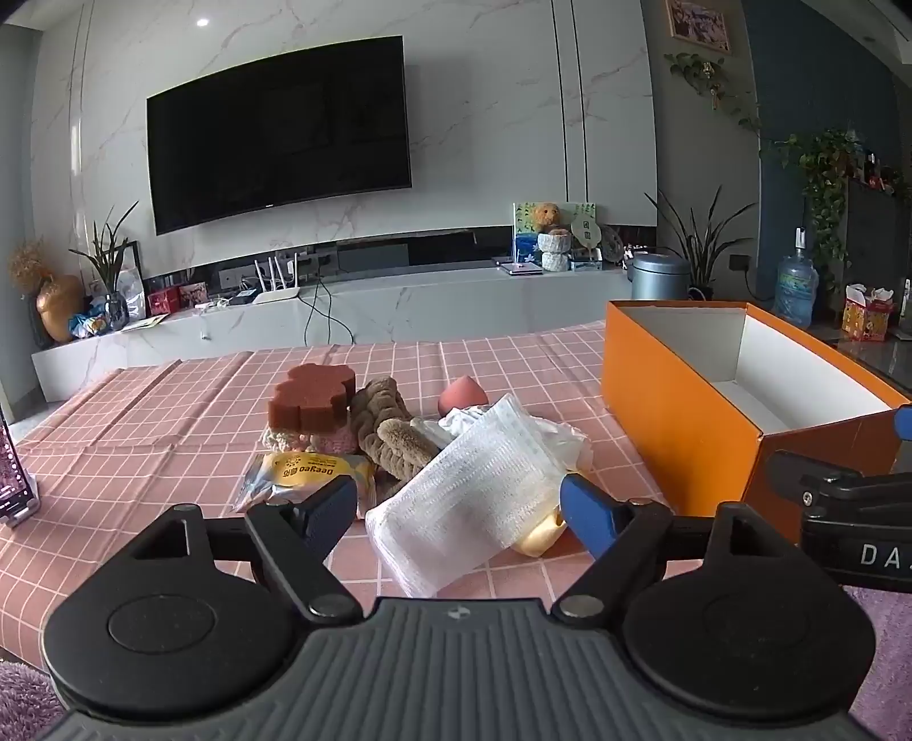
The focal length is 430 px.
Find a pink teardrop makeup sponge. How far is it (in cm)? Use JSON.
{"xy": [463, 392], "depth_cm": 43.4}
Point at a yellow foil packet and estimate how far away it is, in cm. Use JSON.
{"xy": [277, 477], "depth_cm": 33.6}
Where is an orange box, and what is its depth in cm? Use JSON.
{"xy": [711, 387], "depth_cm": 24.8}
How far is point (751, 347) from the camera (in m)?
0.446
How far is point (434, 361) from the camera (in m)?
0.628
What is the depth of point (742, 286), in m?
1.956
